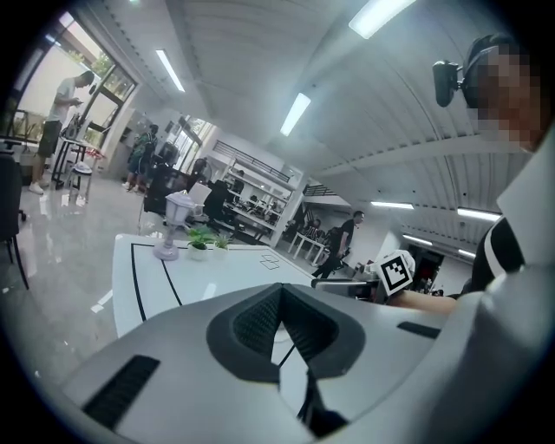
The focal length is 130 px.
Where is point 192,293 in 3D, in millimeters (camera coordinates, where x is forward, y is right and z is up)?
(242, -195, -163)

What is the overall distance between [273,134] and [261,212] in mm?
2236

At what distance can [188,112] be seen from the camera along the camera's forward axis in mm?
2764

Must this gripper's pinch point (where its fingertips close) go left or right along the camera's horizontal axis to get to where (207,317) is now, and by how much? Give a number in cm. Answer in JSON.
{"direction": "left", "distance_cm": 5.0}

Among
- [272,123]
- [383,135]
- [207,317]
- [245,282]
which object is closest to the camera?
[207,317]

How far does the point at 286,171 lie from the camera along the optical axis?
5829mm

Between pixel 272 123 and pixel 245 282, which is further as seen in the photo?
pixel 272 123

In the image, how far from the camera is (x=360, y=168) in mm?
2701

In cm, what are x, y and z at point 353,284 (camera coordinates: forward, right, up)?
(21.2, 13.8, -11.9)

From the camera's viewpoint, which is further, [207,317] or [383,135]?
[383,135]

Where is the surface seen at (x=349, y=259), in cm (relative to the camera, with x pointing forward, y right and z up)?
(495.4, 292.5, -159.8)

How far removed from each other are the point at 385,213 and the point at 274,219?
13.864 ft

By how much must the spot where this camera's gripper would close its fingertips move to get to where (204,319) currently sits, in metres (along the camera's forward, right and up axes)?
(-0.051, -0.051, -0.004)

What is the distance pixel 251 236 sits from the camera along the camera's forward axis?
2.557 meters

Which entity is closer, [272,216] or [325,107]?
[325,107]

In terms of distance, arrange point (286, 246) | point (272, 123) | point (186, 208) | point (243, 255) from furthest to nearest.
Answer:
point (286, 246), point (272, 123), point (243, 255), point (186, 208)

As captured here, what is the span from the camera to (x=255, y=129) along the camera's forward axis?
10.371ft

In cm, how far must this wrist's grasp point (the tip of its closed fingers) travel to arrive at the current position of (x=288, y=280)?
48.6

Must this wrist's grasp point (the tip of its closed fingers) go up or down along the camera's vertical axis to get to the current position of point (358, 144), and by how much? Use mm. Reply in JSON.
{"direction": "up", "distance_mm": 1532}

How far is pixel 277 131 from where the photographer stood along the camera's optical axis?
289.2 centimetres

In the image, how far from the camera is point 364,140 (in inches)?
74.29

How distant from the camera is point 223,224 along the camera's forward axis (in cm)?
298.8

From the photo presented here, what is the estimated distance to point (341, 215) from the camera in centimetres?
547.0

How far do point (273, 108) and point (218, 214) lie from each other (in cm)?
253.7

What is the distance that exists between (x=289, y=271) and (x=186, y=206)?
548 mm

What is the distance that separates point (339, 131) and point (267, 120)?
64.28 inches

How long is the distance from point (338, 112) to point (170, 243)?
255.4 cm
